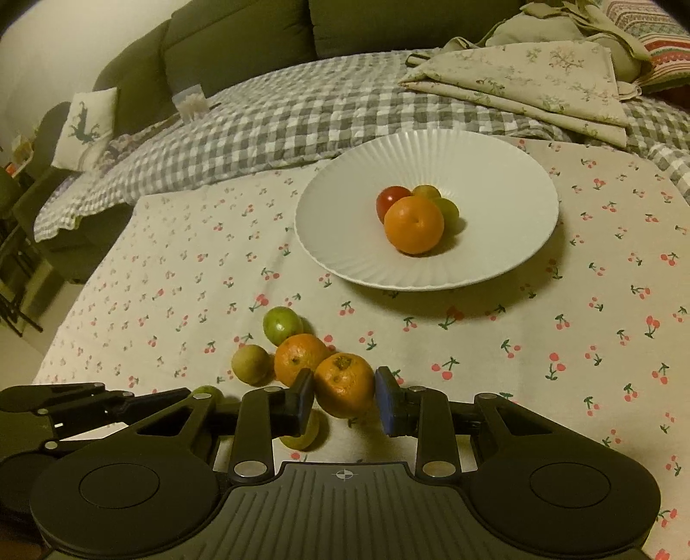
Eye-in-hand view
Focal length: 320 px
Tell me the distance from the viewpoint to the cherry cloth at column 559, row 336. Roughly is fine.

It's about 17 centimeters away.

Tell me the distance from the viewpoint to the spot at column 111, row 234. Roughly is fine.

It's about 63 centimeters away.

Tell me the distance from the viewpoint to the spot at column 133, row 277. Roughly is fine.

It's about 36 centimeters away.

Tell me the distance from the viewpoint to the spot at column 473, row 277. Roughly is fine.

It's about 18 centimeters away.

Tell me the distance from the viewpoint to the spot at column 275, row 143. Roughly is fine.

It's about 39 centimeters away.

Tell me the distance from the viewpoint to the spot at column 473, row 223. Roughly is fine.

It's about 25 centimeters away.

